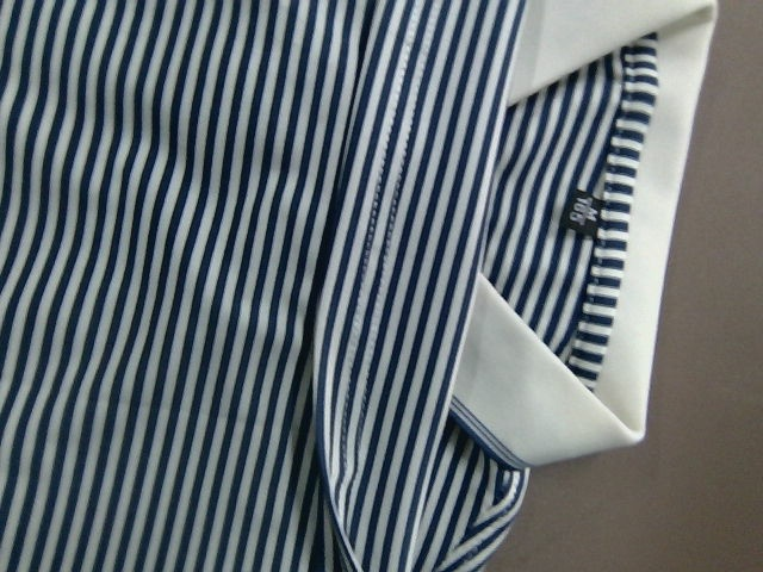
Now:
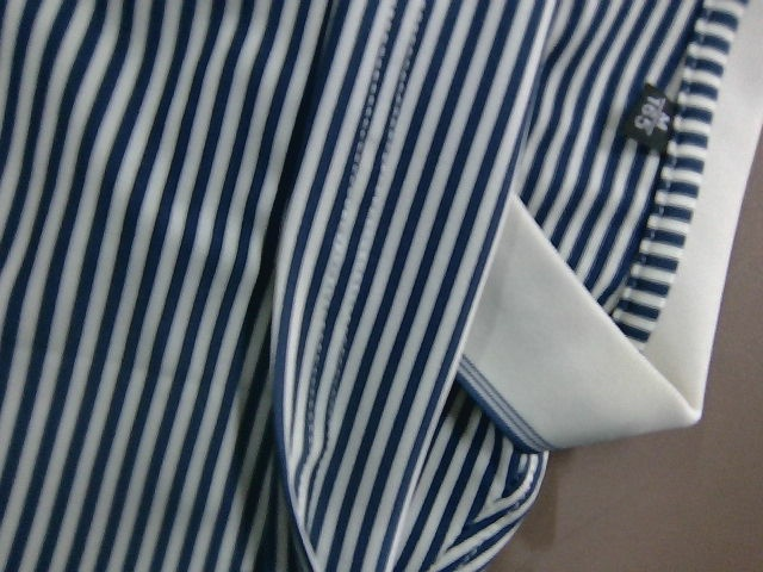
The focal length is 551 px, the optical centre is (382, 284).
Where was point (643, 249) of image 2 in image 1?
[585, 310]
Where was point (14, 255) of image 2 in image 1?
[137, 343]
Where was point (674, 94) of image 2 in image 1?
[599, 193]
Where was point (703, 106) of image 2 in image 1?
[623, 200]
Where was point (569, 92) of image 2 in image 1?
[521, 196]
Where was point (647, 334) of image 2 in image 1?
[596, 374]
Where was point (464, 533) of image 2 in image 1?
[466, 535]
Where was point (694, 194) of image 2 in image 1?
[621, 267]
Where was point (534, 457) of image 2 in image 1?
[516, 473]
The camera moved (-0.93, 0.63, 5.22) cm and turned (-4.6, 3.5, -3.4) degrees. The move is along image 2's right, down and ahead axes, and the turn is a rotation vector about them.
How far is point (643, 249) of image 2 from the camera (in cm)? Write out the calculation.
Match in image 1: (585, 310)
Lens distortion: small
Corrected for the turn = (585, 310) rotated by (4.6, -3.5, 3.4) degrees = (547, 276)
Disparity in x = 547 - 643 = -96 px
Pixels from centre = 547 - 382 = 165 px
Depth = (focal length × move right - pixels from centre × move ahead) / disparity = (551 × (-0.93) - 165 × 5.22) / (-96) = (-512.43 - 861.3) / (-96) = -1373.73 / (-96) = 14.3 cm
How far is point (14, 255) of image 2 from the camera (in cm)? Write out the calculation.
Match in image 1: (137, 343)
Lens distortion: small
Corrected for the turn = (137, 343) rotated by (4.6, -3.5, 3.4) degrees = (95, 284)
Disparity in x = 95 - 14 = 81 px
Pixels from centre = 95 - 382 = -287 px
Depth = (focal length × move right - pixels from centre × move ahead) / disparity = (551 × (-0.93) - (-287) × 5.22) / 81 = (-512.43 - (-1498.14)) / 81 = 985.71 / 81 = 12.2 cm
